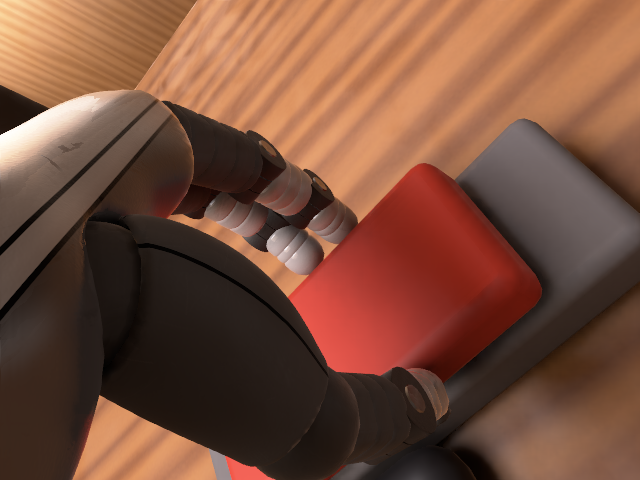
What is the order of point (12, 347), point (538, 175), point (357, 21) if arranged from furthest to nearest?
point (357, 21) → point (538, 175) → point (12, 347)

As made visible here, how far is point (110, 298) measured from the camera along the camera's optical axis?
0.08m

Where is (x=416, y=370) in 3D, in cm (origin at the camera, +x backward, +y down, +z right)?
(-15.7, 3.4, 2.5)

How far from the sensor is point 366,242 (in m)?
0.19

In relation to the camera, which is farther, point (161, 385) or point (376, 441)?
point (376, 441)

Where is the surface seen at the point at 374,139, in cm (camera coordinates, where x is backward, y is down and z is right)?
(-27.4, -4.6, 2.5)

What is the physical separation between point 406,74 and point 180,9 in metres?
1.43

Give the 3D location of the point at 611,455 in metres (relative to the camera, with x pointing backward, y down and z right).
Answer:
(-0.169, 0.061, 0.083)

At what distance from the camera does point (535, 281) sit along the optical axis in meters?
0.16

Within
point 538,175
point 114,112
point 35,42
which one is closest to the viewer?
point 114,112

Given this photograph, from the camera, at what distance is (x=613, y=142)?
19.7 cm

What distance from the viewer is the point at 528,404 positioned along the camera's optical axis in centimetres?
18.9

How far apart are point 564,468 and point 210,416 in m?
0.13

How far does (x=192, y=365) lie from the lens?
0.09 m

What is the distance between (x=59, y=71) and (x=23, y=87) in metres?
0.10

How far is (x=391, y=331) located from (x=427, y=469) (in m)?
0.04

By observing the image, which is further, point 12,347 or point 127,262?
point 127,262

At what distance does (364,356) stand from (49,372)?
0.12m

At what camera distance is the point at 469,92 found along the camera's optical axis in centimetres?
24.5

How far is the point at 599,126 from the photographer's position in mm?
202

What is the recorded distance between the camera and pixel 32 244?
71mm

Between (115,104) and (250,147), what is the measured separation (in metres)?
0.05
